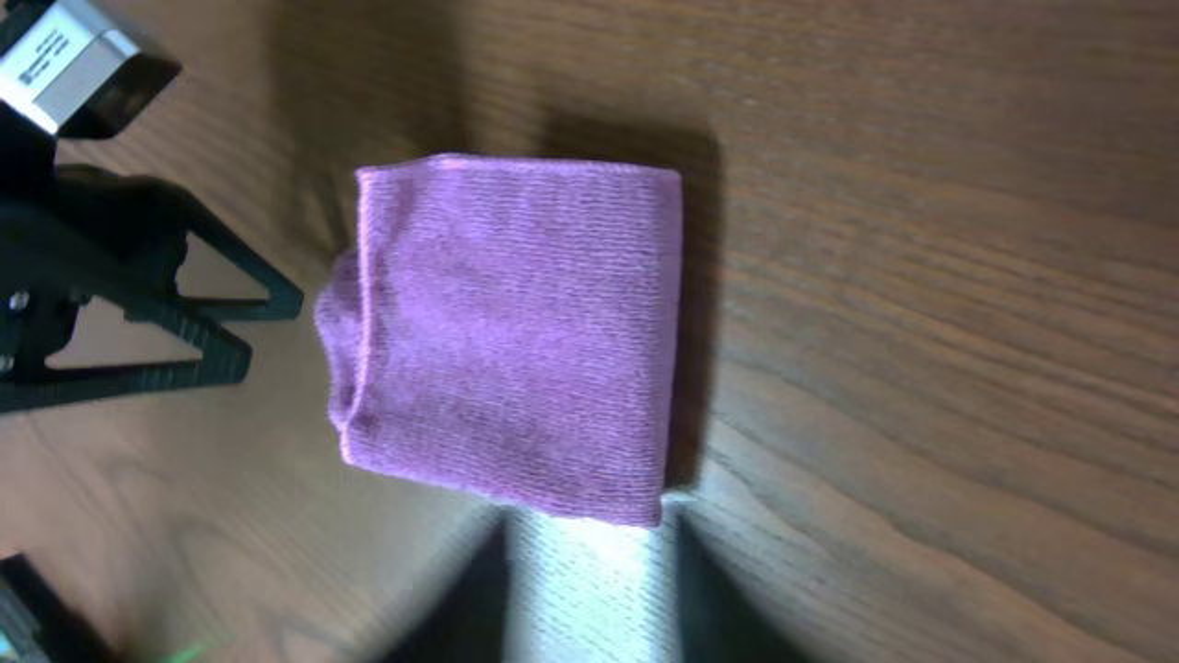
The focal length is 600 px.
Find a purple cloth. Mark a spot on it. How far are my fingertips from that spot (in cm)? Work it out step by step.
Where the fingertips would meet: pixel (582, 548), depth ≈ 9.5 cm
Purple cloth: pixel (501, 295), depth ≈ 21.2 cm
Forward = object depth − fingertip depth = 21.2 − 9.5 = 11.7 cm
Right of the fingertips ≈ -2.9 cm
Down from the fingertips ≈ -4.7 cm
Straight-line distance = √(forward² + right² + down²) = √(11.7² + (-2.9)² + (-4.7)²) = 12.9 cm
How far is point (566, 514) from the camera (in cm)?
21.3
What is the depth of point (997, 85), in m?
0.170
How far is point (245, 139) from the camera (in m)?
0.334
